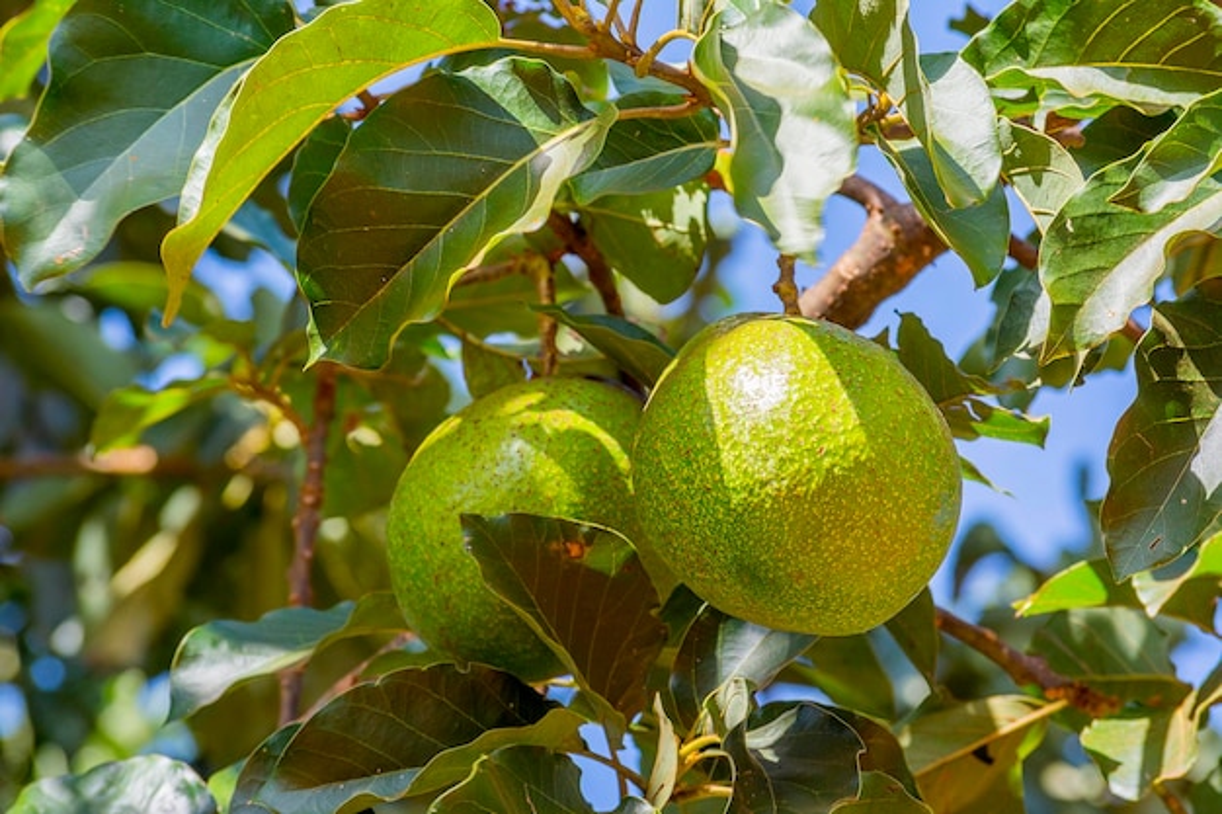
Estimate the camera's range to the green avocado near (797, 475). (in centimeters)
Answer:
Roughly 66.3 cm
The twig near (307, 522) and the green avocado near (797, 475): distance, in centimeters?
Answer:
Roughly 38.6 cm
Has the tree branch near (1025, 666) got more than 200 cm of space between it and the camera?
Answer:
Nope
Depth ordering question: the green leaf near (436, 196) in front of point (223, 475) relative to the camera?
Answer:
Yep
